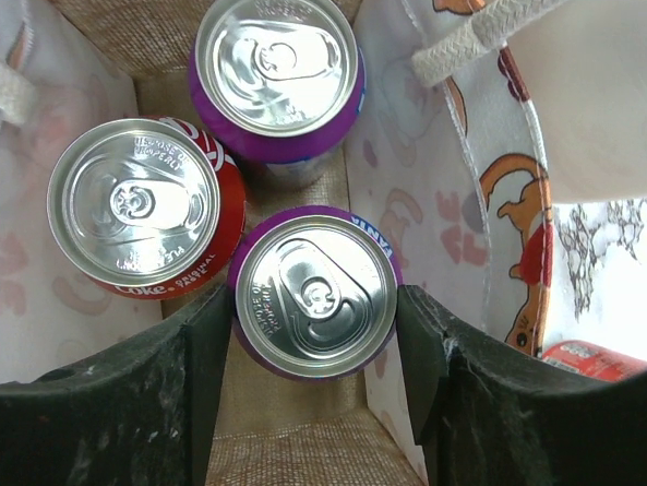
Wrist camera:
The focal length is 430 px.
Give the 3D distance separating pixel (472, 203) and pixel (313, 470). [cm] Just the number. 12.8
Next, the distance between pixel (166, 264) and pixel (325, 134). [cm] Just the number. 7.0
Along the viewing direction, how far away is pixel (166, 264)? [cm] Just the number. 13.9
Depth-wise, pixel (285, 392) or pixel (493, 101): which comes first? pixel (493, 101)
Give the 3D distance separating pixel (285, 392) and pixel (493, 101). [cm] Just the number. 19.7
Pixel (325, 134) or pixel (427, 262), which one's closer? pixel (325, 134)
